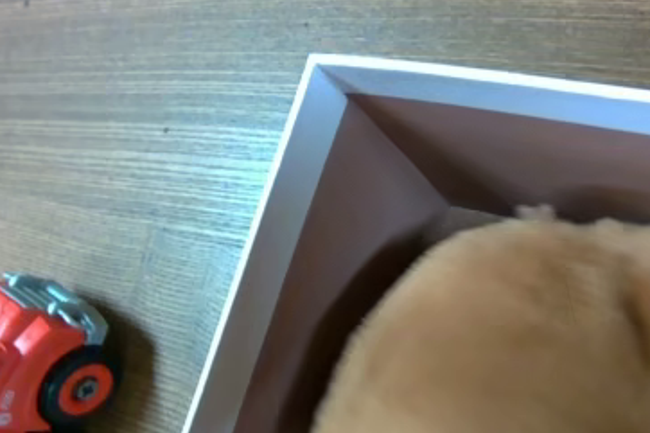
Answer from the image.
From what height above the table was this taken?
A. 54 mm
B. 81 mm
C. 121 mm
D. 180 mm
D

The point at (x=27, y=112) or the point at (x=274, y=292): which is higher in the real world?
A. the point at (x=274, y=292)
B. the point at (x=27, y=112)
A

